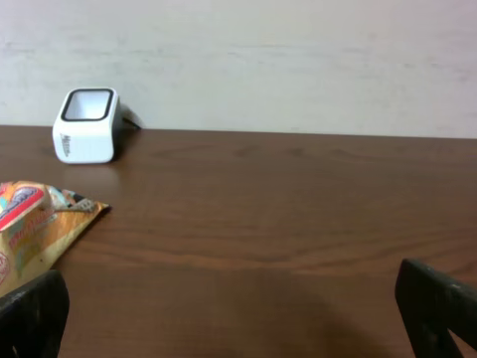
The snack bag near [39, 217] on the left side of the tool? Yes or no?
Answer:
Yes.
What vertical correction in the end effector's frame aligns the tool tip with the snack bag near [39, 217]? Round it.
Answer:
The up/down offset of the snack bag near [39, 217] from the tool axis, in the gripper's frame, is 9 centimetres down.
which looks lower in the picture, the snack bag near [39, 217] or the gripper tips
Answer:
The gripper tips are lower in the picture.
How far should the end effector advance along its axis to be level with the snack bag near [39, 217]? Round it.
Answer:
The gripper's remaining advance to be level with the snack bag near [39, 217] is 19 centimetres.
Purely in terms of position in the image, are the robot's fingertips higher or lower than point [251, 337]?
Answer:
The robot's fingertips are higher in the image.
